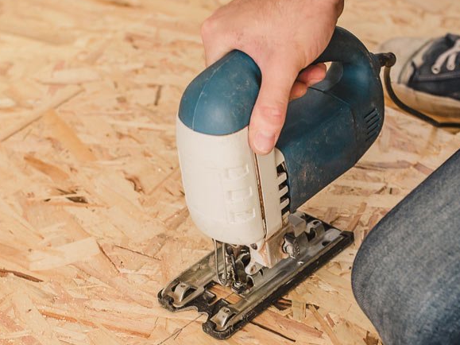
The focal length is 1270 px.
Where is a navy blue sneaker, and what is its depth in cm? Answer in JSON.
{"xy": [458, 79], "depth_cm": 139.3}
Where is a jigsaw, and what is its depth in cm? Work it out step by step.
Position in the image: (267, 180)
Edge pixels: (205, 330), (338, 28)
Size in the image = √((338 - 205)² + (330 - 28)²) = 330 px
Real size ≈ 28.7 cm
Distance from the camera = focal length · real size / size in the image = 1270 · 28.7 / 330 = 110.5 cm
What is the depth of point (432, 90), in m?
1.413
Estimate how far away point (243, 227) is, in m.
1.071
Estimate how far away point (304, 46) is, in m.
1.052
